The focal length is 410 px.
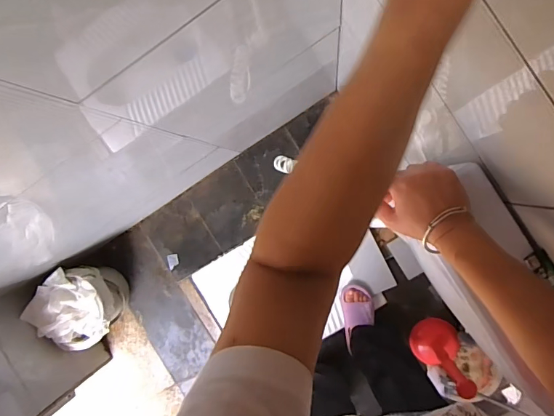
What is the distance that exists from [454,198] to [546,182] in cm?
10.3

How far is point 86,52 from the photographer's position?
4.860ft

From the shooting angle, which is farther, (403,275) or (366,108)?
(403,275)

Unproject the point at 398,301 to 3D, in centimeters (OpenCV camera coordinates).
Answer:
(40.4, 31.0, 135.7)

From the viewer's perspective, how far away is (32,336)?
1.277 meters

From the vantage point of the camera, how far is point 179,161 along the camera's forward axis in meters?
1.411

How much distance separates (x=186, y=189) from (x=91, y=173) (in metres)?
0.326

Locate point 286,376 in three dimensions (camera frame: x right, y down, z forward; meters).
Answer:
(0.006, 0.097, 0.236)

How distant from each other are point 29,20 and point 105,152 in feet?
1.498

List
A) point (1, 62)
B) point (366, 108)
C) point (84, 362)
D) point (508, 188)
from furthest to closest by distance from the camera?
1. point (84, 362)
2. point (1, 62)
3. point (508, 188)
4. point (366, 108)

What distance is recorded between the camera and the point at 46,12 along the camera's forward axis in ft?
4.321

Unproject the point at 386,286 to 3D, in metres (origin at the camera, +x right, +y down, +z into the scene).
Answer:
(0.366, 0.261, 1.367)

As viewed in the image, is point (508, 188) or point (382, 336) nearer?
point (508, 188)

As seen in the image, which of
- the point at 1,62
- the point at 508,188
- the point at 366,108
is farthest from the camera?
the point at 1,62

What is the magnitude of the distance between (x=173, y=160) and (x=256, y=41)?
482 mm

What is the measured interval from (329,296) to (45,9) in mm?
1456

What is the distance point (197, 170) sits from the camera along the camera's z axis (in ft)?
4.661

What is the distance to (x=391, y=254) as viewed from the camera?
135.6 cm

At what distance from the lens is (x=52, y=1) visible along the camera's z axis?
4.306 feet

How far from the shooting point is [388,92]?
223 millimetres

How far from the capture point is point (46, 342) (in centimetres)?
131.4

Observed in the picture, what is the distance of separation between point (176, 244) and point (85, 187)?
361 millimetres

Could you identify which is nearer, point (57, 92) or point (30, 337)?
point (30, 337)
